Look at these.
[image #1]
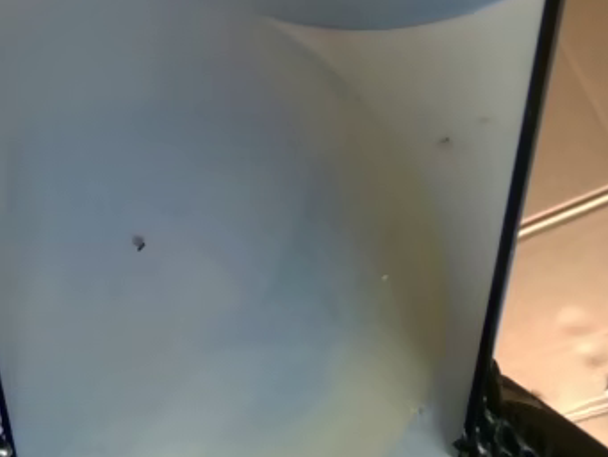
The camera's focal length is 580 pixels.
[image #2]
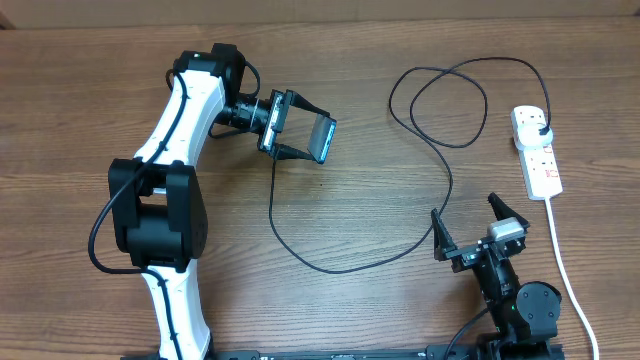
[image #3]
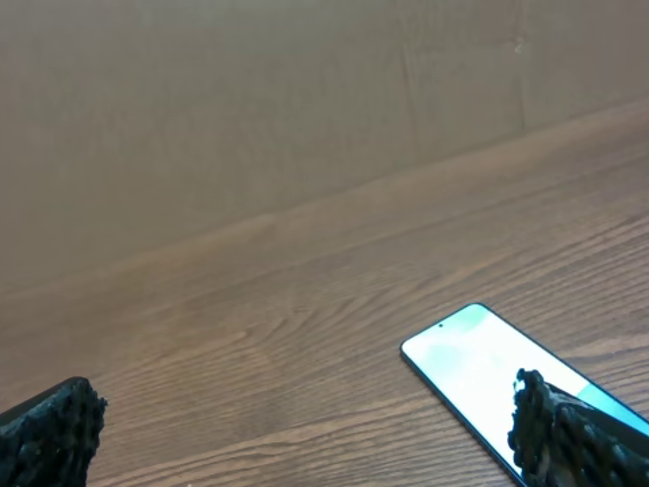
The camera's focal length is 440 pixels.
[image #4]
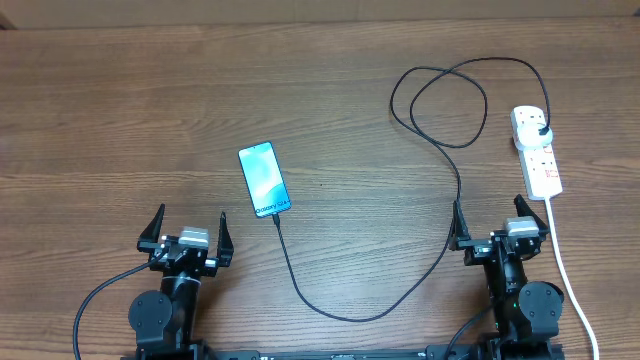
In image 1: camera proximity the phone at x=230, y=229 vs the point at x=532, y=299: the phone at x=230, y=229
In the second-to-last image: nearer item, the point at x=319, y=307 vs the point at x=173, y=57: the point at x=319, y=307
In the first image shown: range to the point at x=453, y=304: 9.0 cm
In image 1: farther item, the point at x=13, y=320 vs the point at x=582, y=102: the point at x=582, y=102
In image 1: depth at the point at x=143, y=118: 7.4 cm
